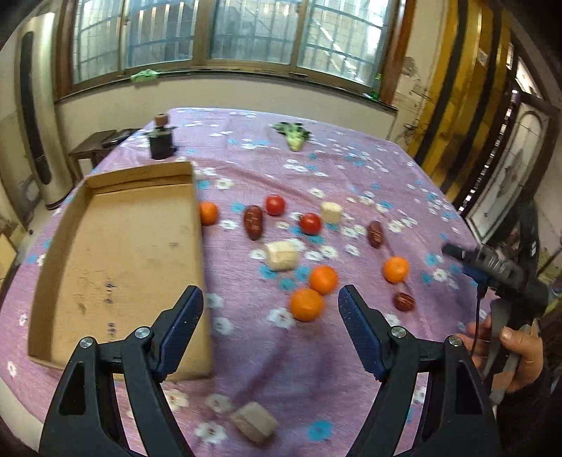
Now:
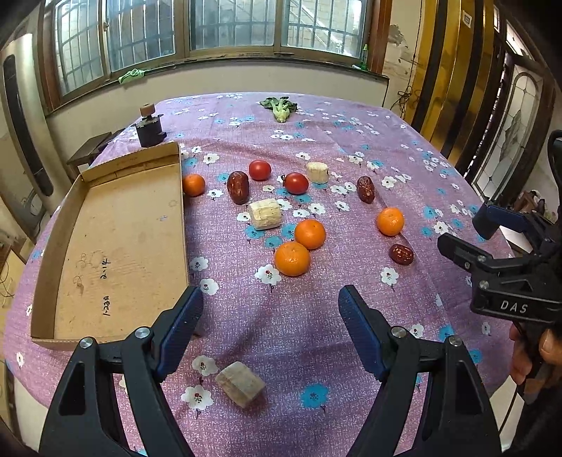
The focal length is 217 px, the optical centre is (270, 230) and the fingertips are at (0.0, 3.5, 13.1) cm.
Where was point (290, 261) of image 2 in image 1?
[303, 306]
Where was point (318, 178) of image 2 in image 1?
[331, 219]
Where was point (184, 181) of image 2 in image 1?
[198, 208]
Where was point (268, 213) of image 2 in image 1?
[286, 257]
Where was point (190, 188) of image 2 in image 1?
[203, 216]
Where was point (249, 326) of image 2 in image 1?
[263, 367]
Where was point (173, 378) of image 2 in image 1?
[186, 414]
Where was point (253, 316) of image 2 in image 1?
[266, 358]
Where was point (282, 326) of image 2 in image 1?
[294, 368]
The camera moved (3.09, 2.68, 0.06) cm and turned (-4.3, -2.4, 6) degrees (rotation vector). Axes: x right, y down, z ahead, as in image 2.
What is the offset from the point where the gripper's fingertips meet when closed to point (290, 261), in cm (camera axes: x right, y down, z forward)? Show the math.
Match in image 1: (303, 306)
Lens distortion: too large to triangulate
Depth by eye ≈ 19.7 cm
Right of the camera = (x - centre x) × depth / focal length = (290 - 270) × 19.7 / 217 = 1.8 cm
Down from the camera = (y - centre y) × depth / focal length = (261 - 230) × 19.7 / 217 = 2.8 cm
From the fingertips = (right, down, depth) - fingertips = (1.8, 2.8, 19.7) - (0.0, 3.5, 13.1) = (1.8, -0.7, 6.6) cm
Between the fingers? no
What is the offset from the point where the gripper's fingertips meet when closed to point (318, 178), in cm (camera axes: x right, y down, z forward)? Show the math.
Match in image 1: (331, 219)
Lens distortion: small
With the camera's turn undone = (331, 219) rotated by (4.3, 2.4, -6) degrees = (339, 195)
Parallax in x = 339 - 318 = 21 px
Pixels from centre = 339 - 270 = 69 px
Depth = (focal length × move right - pixels from centre × move ahead) / parallax = (217 × 3.09 - 69 × 0.06) / 21 = (670.53 - 4.14) / 21 = 666.39 / 21 = 31.7 cm
Right of the camera ≈ 7.4 cm
Down from the camera ≈ -8.0 cm
From the fingertips = (right, down, depth) - fingertips = (7.4, -8.0, 31.7) - (0.0, 3.5, 13.1) = (7.4, -11.5, 18.6) cm
Between the fingers? no
